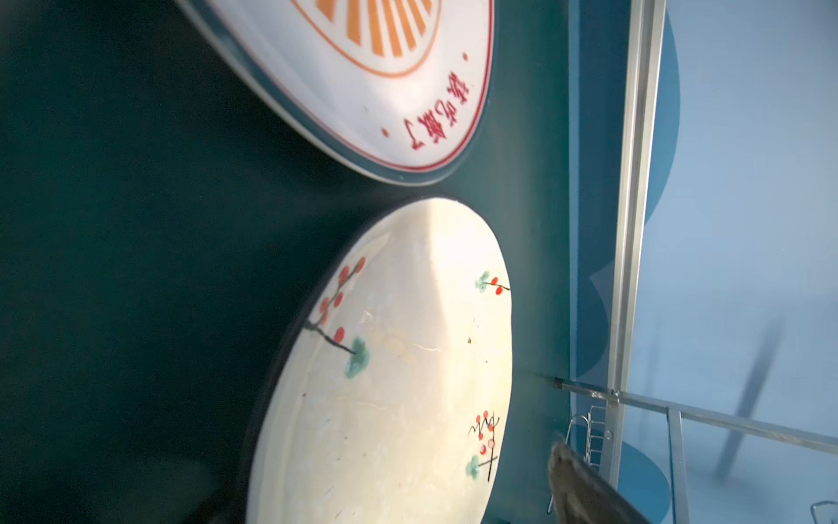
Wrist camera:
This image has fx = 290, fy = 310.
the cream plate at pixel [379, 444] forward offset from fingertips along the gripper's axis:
2.5 centimeters
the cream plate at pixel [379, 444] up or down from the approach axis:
Down
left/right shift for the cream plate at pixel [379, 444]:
Left: 1.5 centimeters
